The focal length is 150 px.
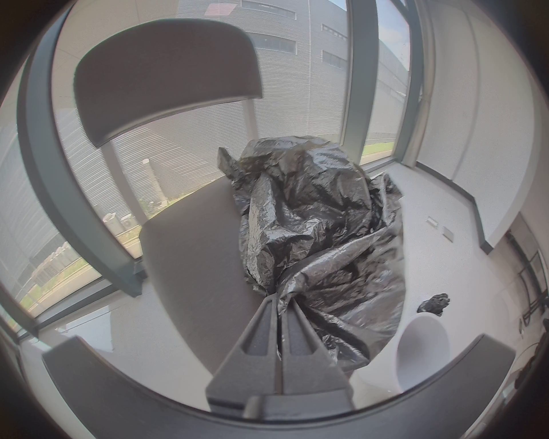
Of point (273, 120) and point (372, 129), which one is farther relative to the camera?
point (372, 129)

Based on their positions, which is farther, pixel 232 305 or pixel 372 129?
pixel 372 129

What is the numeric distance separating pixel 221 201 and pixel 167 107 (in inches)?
7.88

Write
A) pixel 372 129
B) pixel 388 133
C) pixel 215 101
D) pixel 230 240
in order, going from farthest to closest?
pixel 388 133 → pixel 372 129 → pixel 215 101 → pixel 230 240

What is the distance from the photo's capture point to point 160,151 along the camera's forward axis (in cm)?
40.9

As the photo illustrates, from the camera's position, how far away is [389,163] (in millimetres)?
1594

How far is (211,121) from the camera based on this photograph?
45.3cm

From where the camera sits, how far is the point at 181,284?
5.53 inches

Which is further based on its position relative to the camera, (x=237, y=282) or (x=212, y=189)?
(x=212, y=189)

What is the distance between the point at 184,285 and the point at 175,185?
50.7 cm

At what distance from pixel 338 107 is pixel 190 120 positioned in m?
0.87

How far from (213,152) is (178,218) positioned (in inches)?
15.86

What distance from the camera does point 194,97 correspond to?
20.2 cm

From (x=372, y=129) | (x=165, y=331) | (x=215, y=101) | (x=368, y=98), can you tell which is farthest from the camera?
(x=372, y=129)

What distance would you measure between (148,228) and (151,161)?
0.36 metres

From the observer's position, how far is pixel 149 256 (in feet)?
0.57

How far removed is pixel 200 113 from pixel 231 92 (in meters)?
0.25

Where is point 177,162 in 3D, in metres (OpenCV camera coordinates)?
(-0.359, -0.212, 0.462)

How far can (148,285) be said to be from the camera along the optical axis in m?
0.53

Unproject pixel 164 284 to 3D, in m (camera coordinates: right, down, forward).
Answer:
(-0.133, 0.077, 0.144)

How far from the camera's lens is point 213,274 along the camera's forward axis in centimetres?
15.0

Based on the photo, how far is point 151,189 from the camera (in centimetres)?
47.8

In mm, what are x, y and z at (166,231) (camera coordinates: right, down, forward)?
(-172, 18, 203)
